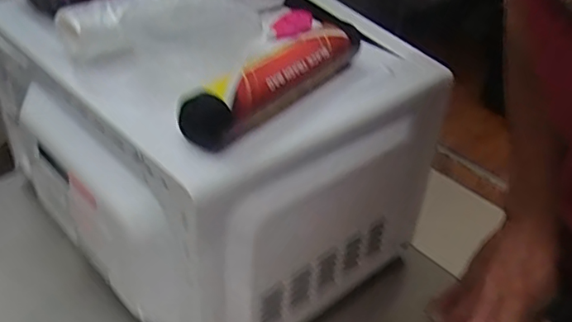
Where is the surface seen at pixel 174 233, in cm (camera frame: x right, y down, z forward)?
(-8.2, 5.3, 41.1)

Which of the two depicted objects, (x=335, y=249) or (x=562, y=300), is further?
(x=562, y=300)

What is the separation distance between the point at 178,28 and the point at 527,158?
1.223ft

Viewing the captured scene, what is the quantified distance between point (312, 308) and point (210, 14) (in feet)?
0.98

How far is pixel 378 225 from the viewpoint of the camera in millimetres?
541

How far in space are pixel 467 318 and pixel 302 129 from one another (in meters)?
0.27

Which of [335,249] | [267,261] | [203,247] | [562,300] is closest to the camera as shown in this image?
[203,247]

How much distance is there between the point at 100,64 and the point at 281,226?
0.673 ft

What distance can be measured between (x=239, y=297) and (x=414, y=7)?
2013mm

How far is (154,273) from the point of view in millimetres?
432

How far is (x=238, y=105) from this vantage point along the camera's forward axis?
1.259ft

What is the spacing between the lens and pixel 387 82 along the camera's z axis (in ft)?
1.63

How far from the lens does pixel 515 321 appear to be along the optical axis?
54.3 centimetres

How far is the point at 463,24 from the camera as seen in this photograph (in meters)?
2.40

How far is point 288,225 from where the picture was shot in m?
0.43

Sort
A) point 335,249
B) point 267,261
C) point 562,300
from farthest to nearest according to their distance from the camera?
point 562,300
point 335,249
point 267,261

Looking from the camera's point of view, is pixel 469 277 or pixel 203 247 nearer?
pixel 203 247

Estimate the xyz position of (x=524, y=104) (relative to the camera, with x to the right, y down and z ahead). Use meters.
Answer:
(0.237, -0.056, 0.557)

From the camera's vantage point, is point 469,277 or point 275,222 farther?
point 469,277

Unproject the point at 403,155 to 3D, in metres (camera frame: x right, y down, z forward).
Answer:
(0.108, -0.005, 0.514)

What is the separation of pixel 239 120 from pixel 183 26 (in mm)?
170

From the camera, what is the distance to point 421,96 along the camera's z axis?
502mm

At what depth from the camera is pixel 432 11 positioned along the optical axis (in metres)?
2.32
